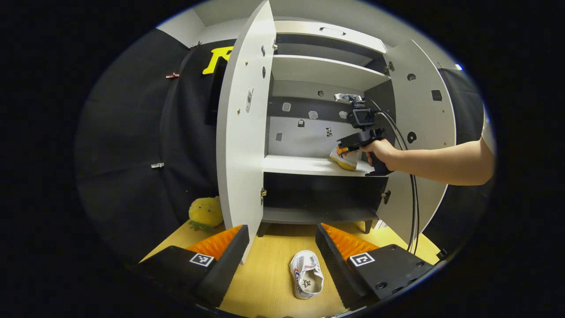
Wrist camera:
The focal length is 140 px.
How much further from the camera does the spot at (346, 163) appear to be than the spot at (218, 179) in m?
Answer: 0.246 m
How much further from the camera does the spot at (338, 221) appear to be than the spot at (253, 176) in m?
Answer: 0.101 m
How much further from the camera does the spot at (167, 154) appear to be than the spot at (242, 202) in m?
Answer: 0.475 m
